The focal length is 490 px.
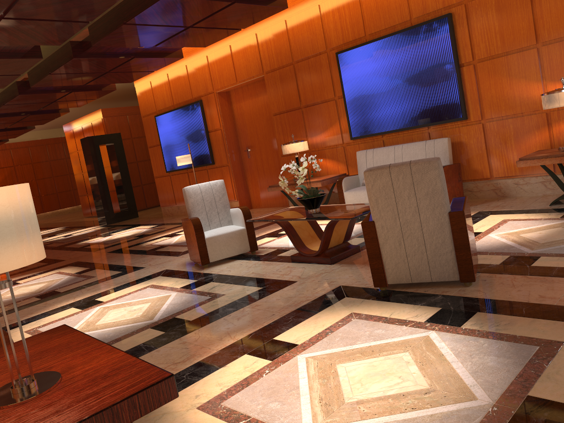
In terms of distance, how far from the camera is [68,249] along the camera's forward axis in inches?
391

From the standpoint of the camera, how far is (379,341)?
9.42ft

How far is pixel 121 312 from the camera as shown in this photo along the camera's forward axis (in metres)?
4.55

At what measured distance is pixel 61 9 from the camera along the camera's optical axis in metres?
5.72

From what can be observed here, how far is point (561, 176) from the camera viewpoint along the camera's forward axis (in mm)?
6106

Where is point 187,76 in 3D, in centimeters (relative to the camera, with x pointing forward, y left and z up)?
(1102, 213, 260)

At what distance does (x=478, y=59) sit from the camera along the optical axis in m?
6.51

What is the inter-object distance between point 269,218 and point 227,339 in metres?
2.07

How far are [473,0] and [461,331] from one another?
16.8 ft

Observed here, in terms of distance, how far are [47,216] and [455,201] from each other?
2358 cm

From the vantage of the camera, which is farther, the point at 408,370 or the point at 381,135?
the point at 381,135

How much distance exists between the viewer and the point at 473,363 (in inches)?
95.4

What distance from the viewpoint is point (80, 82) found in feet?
32.8

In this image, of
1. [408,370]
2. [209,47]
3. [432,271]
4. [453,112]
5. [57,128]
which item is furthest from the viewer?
[57,128]

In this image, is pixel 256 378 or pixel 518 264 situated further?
pixel 518 264

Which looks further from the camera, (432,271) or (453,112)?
(453,112)

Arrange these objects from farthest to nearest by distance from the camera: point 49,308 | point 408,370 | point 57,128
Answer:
point 57,128
point 49,308
point 408,370

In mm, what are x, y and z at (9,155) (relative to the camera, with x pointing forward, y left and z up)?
(22505, 12559, 1703)

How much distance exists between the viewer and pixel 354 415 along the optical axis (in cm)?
217

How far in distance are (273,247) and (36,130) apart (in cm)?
2086

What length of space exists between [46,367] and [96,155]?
12.4m

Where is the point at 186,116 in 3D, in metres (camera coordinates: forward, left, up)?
(11.26, 2.21, 1.74)

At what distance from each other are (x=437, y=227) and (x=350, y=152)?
16.1 ft
